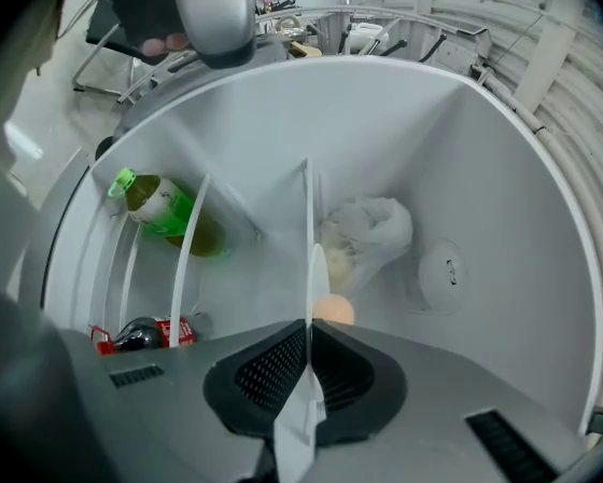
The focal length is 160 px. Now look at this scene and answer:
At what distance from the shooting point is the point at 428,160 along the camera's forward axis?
220 millimetres

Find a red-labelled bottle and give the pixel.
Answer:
[142, 336]

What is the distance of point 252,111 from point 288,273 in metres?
0.403

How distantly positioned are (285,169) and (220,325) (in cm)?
47.6

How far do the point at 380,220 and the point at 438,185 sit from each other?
0.118m

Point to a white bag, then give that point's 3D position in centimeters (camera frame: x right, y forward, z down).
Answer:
[369,237], at (13.2, 30.0, -0.8)

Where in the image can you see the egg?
(335, 308)

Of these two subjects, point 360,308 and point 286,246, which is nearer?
point 360,308

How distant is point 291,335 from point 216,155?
0.297 m

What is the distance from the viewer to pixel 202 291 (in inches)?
18.63

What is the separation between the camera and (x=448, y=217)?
19.2 centimetres

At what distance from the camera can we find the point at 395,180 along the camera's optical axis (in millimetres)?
301

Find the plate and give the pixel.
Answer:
(317,278)

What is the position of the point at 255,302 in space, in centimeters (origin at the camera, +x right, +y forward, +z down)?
(-14.0, 46.8, 18.3)

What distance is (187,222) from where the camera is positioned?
0.309 meters

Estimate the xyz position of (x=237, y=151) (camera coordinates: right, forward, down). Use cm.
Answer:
(-10.8, 24.7, -15.1)

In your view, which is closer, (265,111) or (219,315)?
(265,111)

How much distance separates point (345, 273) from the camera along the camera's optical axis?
0.358 meters

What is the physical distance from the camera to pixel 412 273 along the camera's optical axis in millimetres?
292

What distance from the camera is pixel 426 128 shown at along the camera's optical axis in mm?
184

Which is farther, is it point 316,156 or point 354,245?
point 354,245
